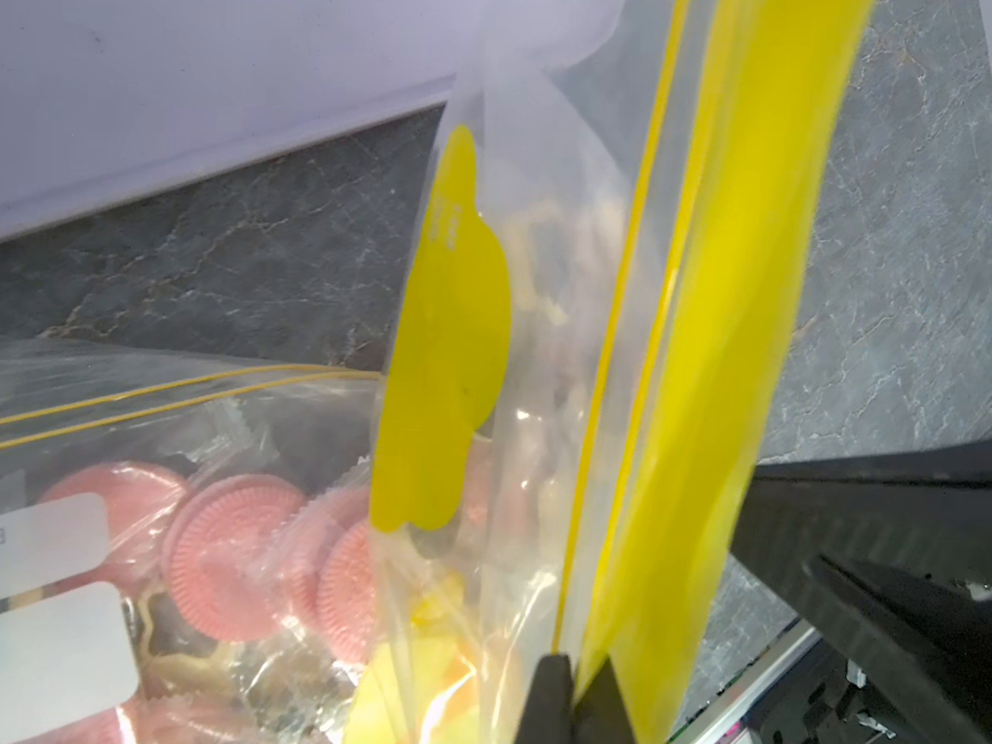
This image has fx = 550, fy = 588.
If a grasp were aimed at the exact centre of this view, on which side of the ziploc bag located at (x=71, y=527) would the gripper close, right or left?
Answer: right
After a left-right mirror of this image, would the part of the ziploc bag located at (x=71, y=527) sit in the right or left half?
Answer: right
